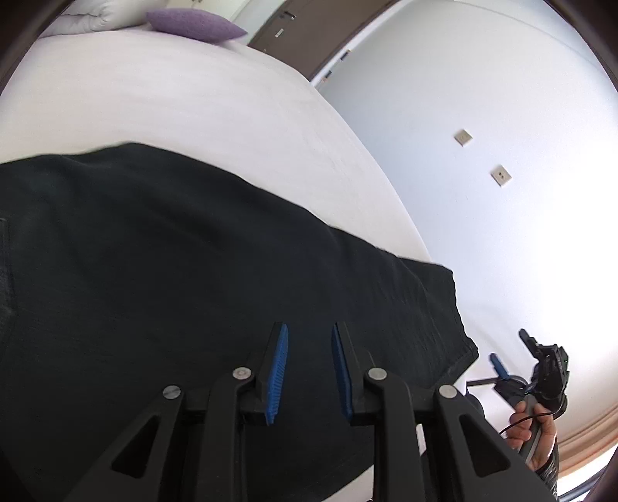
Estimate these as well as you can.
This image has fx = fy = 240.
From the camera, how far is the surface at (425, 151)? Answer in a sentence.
Measured from the camera, the surface at (425, 151) is 1273 mm away.
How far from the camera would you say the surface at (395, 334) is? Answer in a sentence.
Measured from the camera, the surface at (395, 334) is 216 mm away.
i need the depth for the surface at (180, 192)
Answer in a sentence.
The camera is separated from the surface at (180, 192) by 144 mm.
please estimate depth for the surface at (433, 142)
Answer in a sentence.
The distance from the camera to the surface at (433, 142) is 1227 mm.
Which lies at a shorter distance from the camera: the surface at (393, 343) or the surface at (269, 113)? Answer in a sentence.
Between the surface at (393, 343) and the surface at (269, 113), the one more in the foreground is the surface at (393, 343).
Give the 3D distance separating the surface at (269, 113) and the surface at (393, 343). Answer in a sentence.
Going straight from the surface at (269, 113) to the surface at (393, 343) covers 378 mm.
